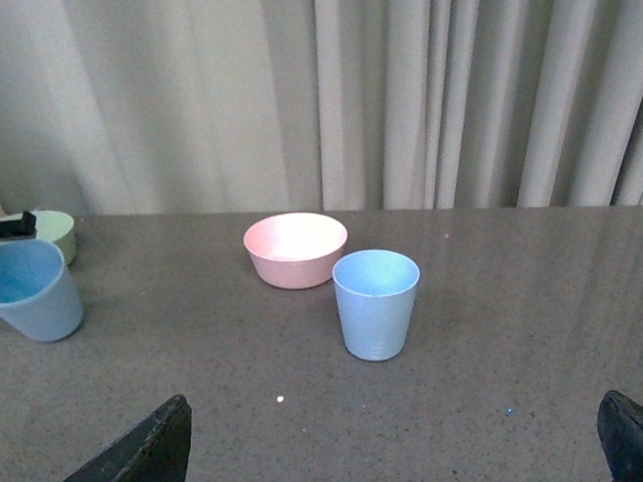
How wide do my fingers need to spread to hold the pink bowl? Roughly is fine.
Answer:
Roughly 112 mm.
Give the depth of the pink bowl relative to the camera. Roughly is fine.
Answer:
The depth is 620 mm.
